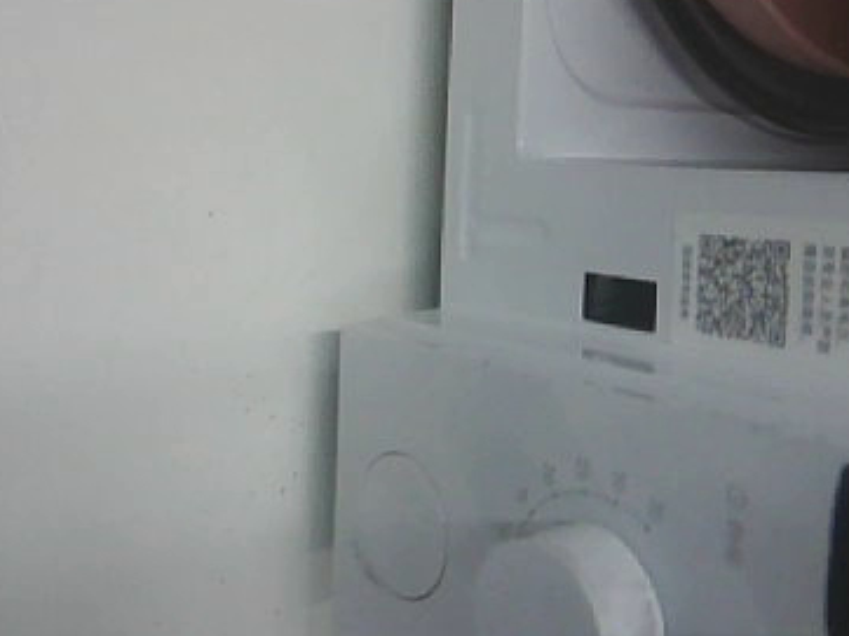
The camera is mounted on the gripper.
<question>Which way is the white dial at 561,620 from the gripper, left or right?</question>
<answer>To center on the white dial at 561,620, the arm must translate right.</answer>
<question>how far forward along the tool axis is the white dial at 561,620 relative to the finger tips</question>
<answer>In the gripper's forward direction, the gap from the tips to the white dial at 561,620 measures 82 mm.</answer>
